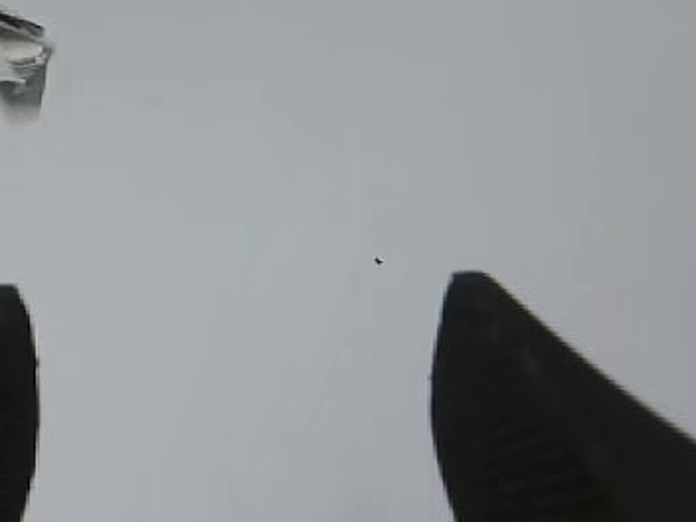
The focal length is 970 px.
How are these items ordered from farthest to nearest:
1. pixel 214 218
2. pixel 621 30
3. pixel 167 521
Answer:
pixel 621 30
pixel 214 218
pixel 167 521

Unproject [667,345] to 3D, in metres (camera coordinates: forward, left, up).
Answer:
(0.382, -0.117, -0.030)

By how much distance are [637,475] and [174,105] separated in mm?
358

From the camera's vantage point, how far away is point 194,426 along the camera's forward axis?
34.4cm

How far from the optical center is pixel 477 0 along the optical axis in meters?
0.47

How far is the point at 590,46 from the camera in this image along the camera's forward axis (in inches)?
18.06

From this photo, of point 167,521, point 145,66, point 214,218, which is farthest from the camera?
point 145,66

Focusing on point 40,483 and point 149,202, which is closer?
point 40,483

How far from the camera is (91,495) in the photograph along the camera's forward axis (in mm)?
328

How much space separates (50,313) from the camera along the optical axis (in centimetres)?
35.9

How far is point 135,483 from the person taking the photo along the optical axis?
1.089 ft

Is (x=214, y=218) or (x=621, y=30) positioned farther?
(x=621, y=30)

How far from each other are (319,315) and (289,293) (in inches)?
0.56

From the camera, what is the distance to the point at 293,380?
0.36 m

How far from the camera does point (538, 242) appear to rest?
399mm

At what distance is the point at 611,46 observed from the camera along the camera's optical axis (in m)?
0.46

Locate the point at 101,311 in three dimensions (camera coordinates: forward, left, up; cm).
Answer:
(36.1, 9.2, -1.9)

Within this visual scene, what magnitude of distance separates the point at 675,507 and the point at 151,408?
0.28m

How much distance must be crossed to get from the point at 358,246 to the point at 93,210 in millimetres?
107

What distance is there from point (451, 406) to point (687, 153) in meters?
0.35

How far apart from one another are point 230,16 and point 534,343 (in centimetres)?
37.2

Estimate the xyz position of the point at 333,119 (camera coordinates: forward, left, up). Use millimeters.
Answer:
(421, 6, 61)

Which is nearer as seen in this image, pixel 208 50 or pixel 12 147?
pixel 12 147
